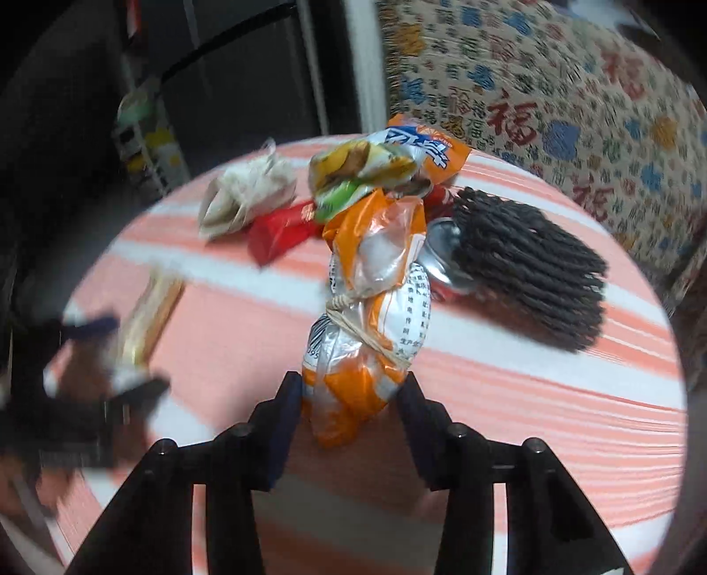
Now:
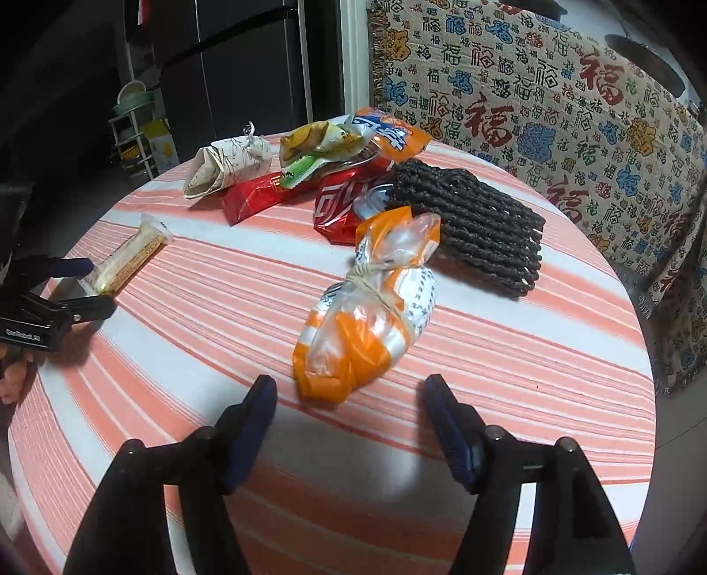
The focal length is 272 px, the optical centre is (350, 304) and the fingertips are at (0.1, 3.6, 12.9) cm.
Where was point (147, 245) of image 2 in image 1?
[166, 295]
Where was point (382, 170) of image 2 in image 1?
[438, 202]
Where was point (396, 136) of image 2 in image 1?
[437, 151]
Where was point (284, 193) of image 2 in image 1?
[319, 227]
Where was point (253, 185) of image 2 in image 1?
[281, 219]
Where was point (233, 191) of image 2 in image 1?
[258, 226]
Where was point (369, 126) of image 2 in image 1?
[407, 139]
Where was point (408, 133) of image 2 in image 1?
[449, 146]
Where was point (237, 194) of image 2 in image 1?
[263, 230]
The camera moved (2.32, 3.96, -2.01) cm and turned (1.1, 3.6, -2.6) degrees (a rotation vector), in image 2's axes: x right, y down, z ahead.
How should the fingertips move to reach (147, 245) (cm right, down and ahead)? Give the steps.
In image 1: (166, 295)
Lens distortion: too large to triangulate
Depth by eye: about 18.0 cm
Right of the camera: about -17.2 cm
Down from the camera: about -5.0 cm
Offset = (right, down, depth) - fingertips = (-17.2, -5.0, 18.0) - (0.1, 3.6, 12.9) = (-17.3, -8.6, 5.1) cm
Is that point where the fingertips would close? no
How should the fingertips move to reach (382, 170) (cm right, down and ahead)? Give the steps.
In image 1: (438, 202)
Lens distortion: too large to triangulate
Depth by eye: about 18.7 cm
Right of the camera: about 2.5 cm
Down from the camera: about -10.1 cm
Offset = (right, down, depth) - fingertips = (2.5, -10.1, 18.7) - (0.1, 3.6, 12.9) = (2.4, -13.7, 5.8) cm
Is that point where the fingertips would close? no
